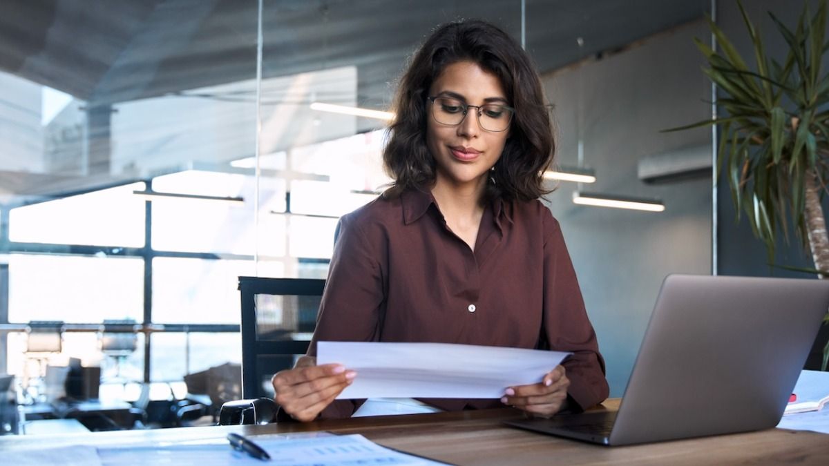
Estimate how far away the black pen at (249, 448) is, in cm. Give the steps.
Opposite edges: (227, 436), (270, 459)
True size across the line of sight ≈ 6.0 cm
Size in the image = sqrt((270 - 227)^2 + (459 - 436)^2) = 49 px
Focal length ≈ 830 px
Distance from the camera = focal length * true size / size in the image = 830 * 6.0 / 49 = 101.6 cm
